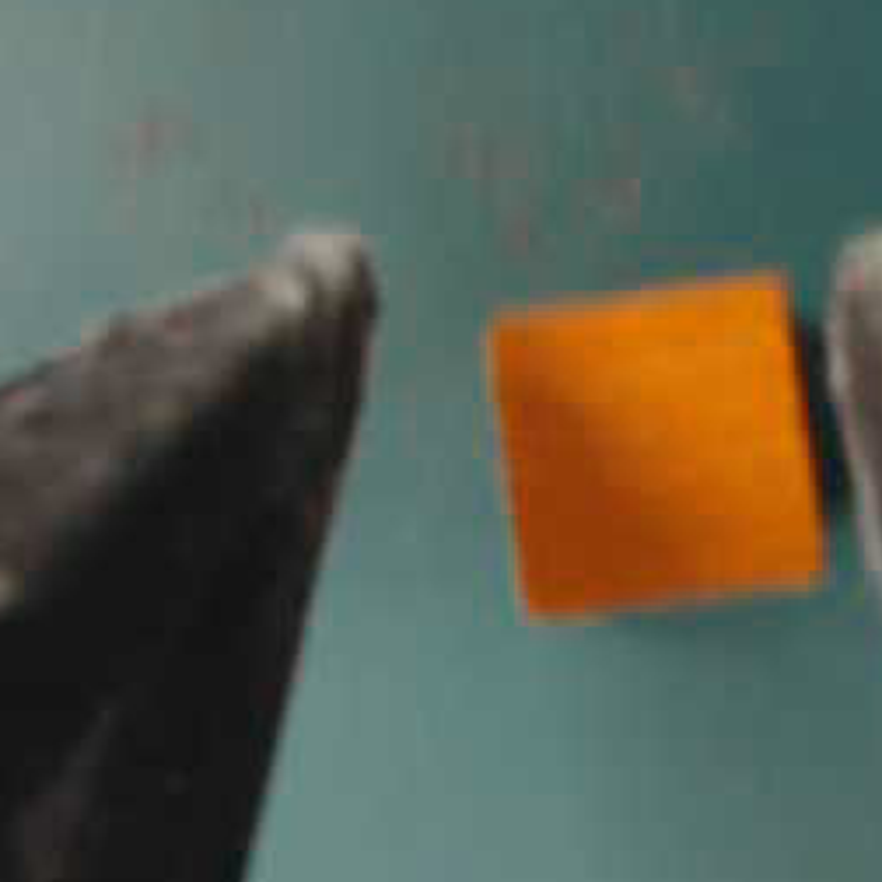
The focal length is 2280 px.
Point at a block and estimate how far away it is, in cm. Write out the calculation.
Position in the image: (656, 446)
Opposite edges: (646, 289), (691, 604)
Apparent size = √((691 - 646)² + (604 - 289)²) = 318 px
Real size ≈ 2.6 cm
Depth = focal length × real size / apparent size = 2280 × 2.6 / 318 = 18.6 cm
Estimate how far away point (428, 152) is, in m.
0.204
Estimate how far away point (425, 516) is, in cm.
19.8
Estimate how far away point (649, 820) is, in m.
0.194
